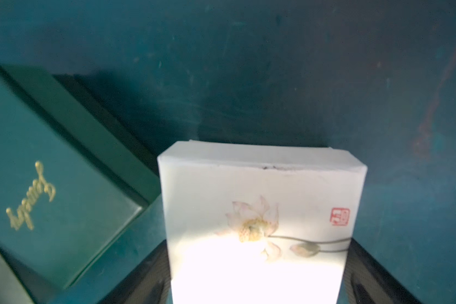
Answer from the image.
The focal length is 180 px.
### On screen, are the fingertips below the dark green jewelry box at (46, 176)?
yes

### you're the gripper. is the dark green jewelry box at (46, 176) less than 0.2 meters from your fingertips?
yes

